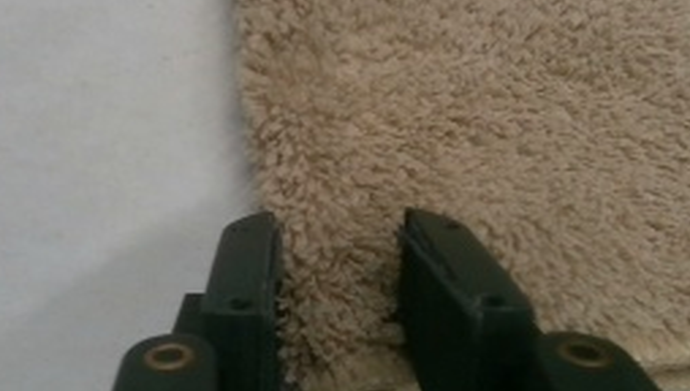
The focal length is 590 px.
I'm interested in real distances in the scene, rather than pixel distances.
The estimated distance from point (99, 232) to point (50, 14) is 5.5 cm.
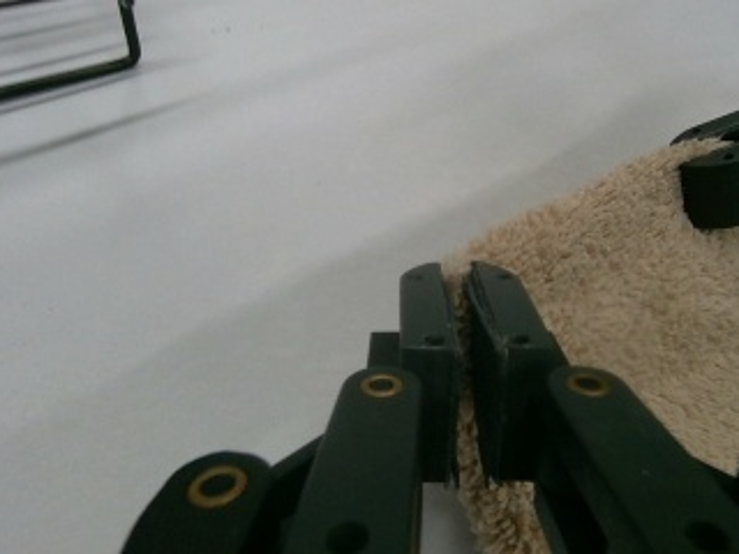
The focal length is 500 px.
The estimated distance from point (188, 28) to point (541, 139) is 15.9 cm.
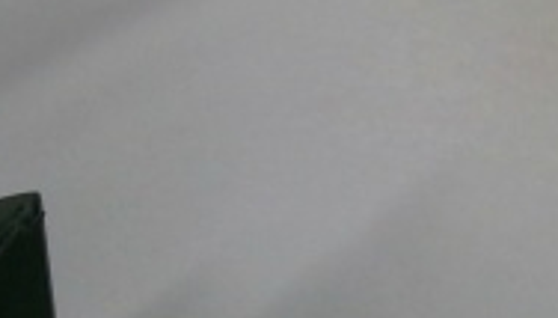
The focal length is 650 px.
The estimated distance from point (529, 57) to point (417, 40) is 3.1 cm.
